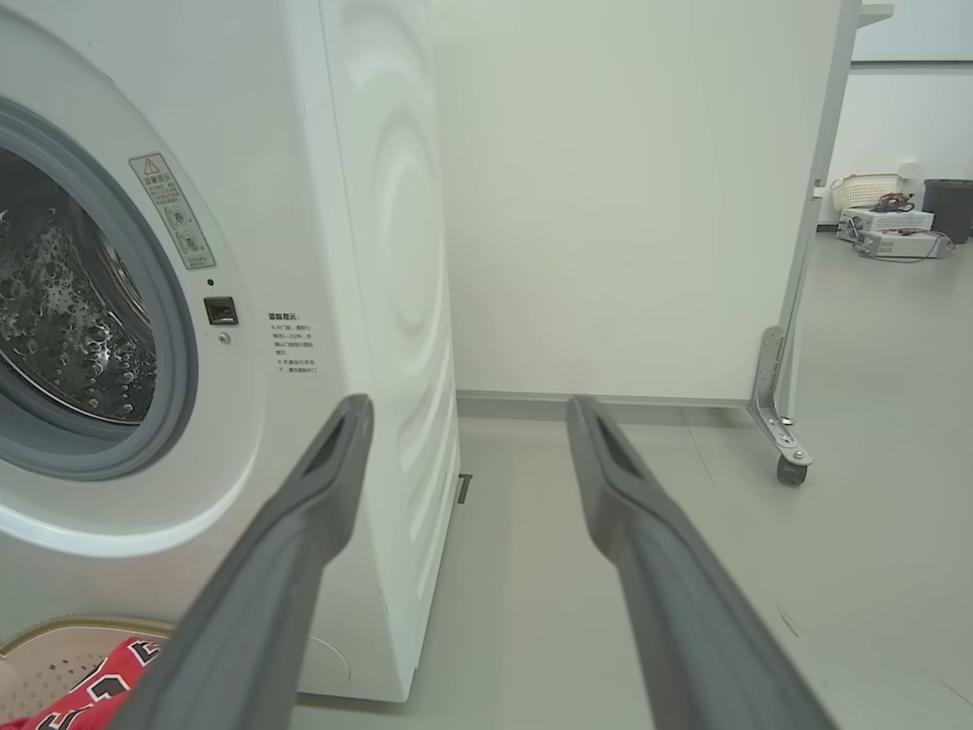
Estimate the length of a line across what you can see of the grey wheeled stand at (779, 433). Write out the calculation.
Physical span ≈ 25.8 cm
Edge pixels: (761, 345), (790, 483)
Span in pixels = sqrt((790 - 761)^2 + (483 - 345)^2) = 141 px
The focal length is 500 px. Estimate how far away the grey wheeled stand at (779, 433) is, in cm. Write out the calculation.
Depth = focal length * physical span / span in pixels = 500 * 25.8 / 141 = 91.5 cm
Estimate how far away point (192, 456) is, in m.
0.436
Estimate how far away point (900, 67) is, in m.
2.622
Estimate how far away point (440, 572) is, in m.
0.742
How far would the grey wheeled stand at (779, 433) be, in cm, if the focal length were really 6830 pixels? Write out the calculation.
Depth = focal length * physical span / span in pixels = 6830 * 25.8 / 141 = 1249.7 cm
